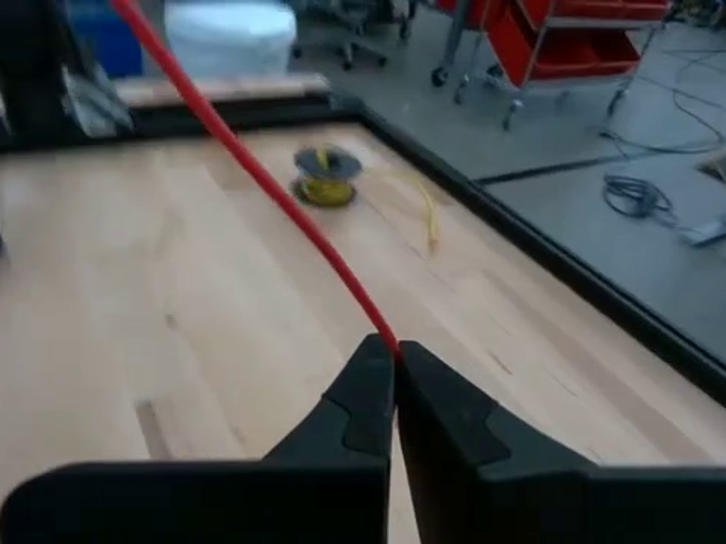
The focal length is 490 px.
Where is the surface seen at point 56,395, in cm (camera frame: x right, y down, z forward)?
(-17.6, 7.1, 27.4)

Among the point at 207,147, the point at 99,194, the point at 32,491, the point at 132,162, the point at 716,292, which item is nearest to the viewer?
the point at 32,491

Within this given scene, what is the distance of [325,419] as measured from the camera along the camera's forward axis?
69 mm

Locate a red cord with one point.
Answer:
[375, 315]

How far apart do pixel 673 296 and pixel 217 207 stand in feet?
6.19

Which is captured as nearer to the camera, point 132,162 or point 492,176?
point 132,162

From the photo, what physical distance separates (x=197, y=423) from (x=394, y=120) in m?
2.68

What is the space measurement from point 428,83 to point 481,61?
0.38 metres

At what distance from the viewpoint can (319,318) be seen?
1.177 ft

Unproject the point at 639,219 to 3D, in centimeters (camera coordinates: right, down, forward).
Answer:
(126.2, -23.9, 227.1)

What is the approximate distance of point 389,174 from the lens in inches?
21.87

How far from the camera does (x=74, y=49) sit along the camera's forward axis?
0.47 m

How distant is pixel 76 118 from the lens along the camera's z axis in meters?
0.48

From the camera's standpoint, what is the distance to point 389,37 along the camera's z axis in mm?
4074

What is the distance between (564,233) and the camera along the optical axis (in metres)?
2.07

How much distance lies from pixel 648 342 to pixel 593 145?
9.538ft

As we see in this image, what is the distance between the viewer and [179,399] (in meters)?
0.29
